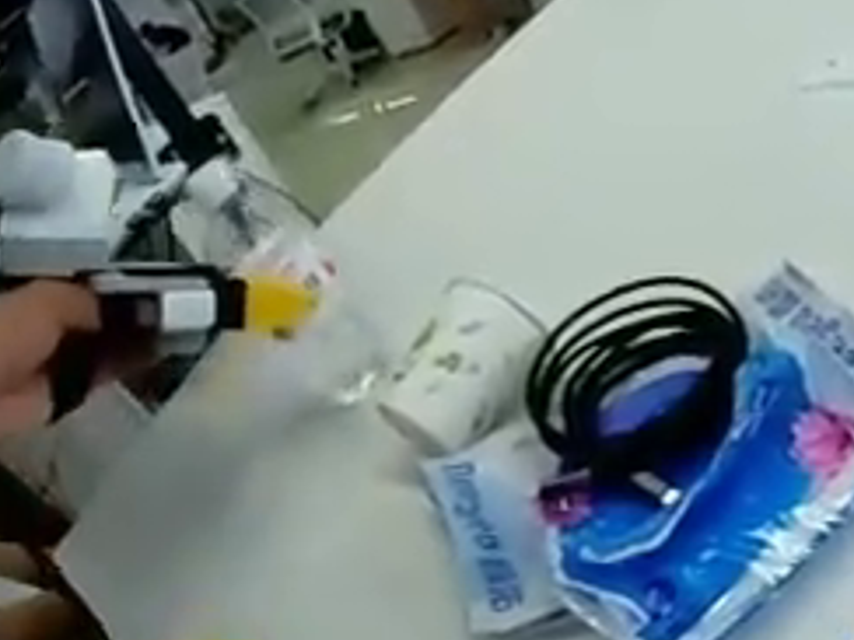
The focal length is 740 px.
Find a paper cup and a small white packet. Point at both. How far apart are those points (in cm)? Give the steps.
Paper cup: pixel (456, 379), depth: about 36.0 cm
Small white packet: pixel (481, 487), depth: about 34.4 cm
Difference in the image plane: about 5.2 cm
Depth difference = 36.0 - 34.4 = 1.6 cm
Straight-line distance = sqrt(difference in the image plane^2 + depth difference^2) = sqrt(5.2^2 + 1.6^2) = 5.4 cm
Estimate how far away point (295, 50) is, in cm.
457.3
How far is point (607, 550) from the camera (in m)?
0.260
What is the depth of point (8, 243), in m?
0.300
